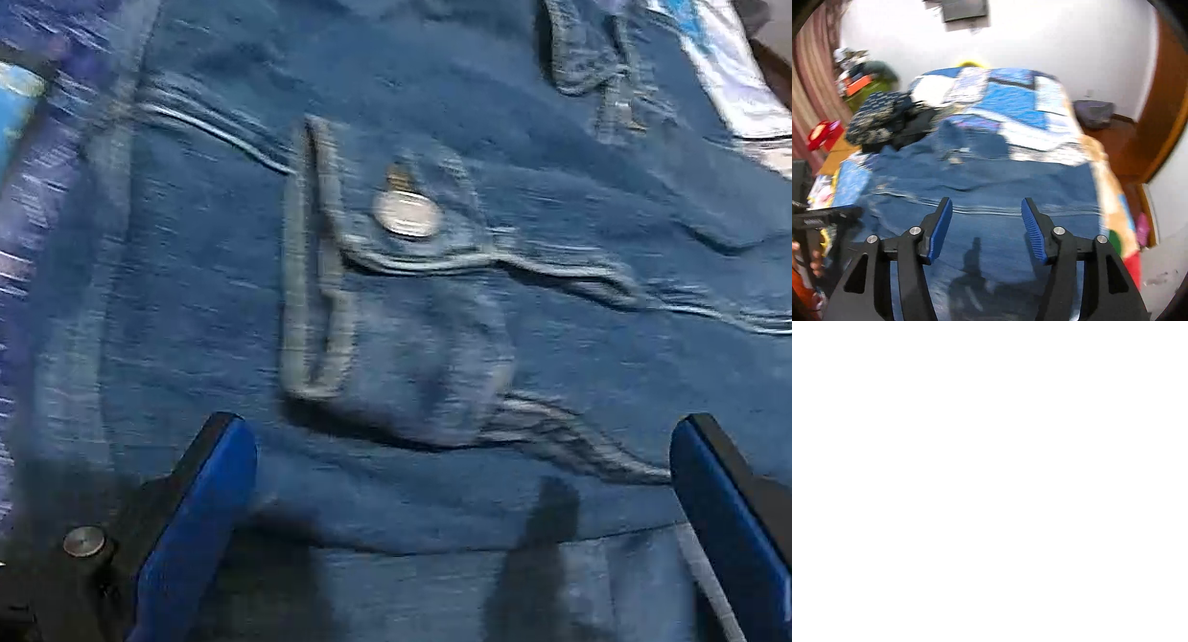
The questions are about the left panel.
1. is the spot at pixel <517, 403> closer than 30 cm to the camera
Yes.
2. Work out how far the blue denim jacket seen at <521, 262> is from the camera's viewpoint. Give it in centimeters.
17 cm.
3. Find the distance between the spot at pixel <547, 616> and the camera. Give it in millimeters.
133 mm.
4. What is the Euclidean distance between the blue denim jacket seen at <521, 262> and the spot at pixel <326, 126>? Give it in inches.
3 in.
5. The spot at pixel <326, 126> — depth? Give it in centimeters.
17 cm.
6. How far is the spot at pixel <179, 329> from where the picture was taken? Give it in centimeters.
14 cm.
